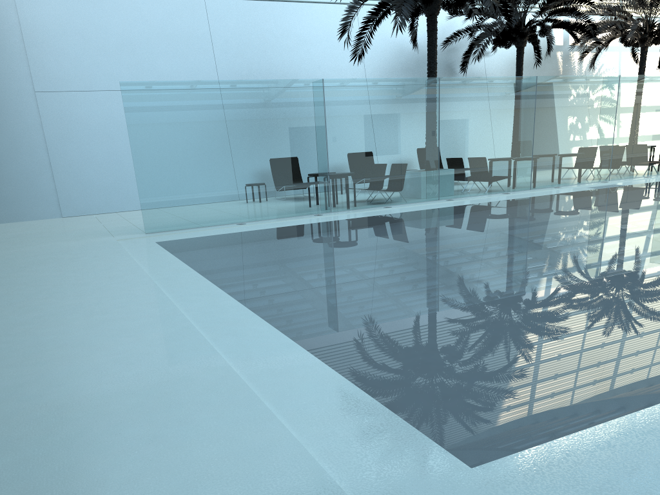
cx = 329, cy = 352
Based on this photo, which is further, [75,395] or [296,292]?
[296,292]

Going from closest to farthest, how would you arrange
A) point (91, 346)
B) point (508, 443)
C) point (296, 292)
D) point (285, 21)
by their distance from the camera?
point (508, 443) < point (91, 346) < point (296, 292) < point (285, 21)

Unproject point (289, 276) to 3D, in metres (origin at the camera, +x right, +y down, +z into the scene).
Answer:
(-0.47, -0.86, 6.46)

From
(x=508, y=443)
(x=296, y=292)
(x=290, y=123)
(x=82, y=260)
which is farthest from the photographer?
(x=290, y=123)

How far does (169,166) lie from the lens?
34.7 feet

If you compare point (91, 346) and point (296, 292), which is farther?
point (296, 292)

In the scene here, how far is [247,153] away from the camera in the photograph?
36.5 feet

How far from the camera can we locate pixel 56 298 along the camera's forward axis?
593 centimetres

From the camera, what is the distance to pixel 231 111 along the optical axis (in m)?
10.8

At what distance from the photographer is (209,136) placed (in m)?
10.7

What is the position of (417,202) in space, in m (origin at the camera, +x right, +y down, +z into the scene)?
(2.04, -3.48, 13.10)

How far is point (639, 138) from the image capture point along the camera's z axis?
1554cm

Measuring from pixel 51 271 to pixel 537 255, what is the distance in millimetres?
6242

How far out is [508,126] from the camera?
535 inches

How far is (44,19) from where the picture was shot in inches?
584

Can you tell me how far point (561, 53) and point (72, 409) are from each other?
80.6 feet

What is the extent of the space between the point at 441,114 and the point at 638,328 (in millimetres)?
10128

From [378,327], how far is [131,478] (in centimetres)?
247

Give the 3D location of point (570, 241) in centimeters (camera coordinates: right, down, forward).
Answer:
(320, -147, 746)

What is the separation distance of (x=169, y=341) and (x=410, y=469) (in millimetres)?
2487

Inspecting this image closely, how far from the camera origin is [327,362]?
12.4 ft

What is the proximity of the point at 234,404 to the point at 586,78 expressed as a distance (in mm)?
14914
